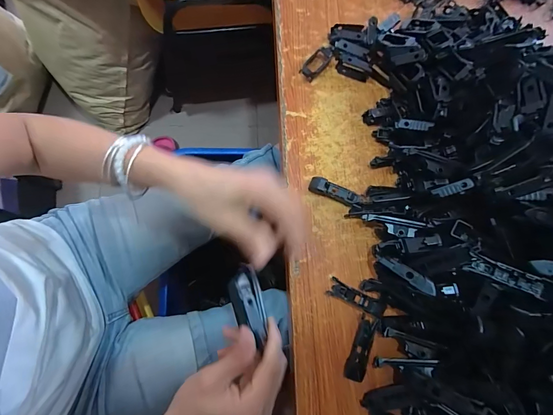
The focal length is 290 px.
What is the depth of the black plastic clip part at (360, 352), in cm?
31.9
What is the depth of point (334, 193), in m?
0.345
